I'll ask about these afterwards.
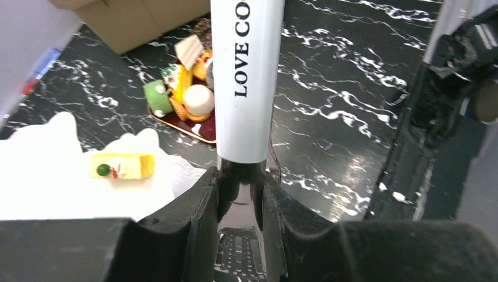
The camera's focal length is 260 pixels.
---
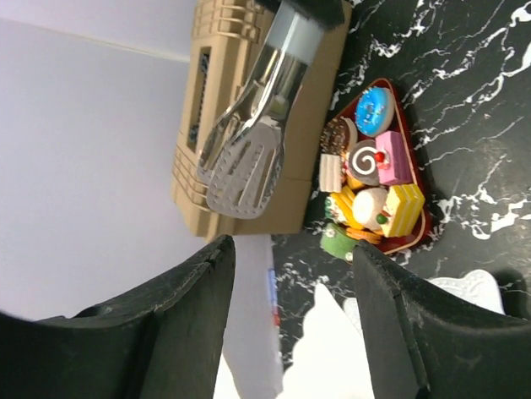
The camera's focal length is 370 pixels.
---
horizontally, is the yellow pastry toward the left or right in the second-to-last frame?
left
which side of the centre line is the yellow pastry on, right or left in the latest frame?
right
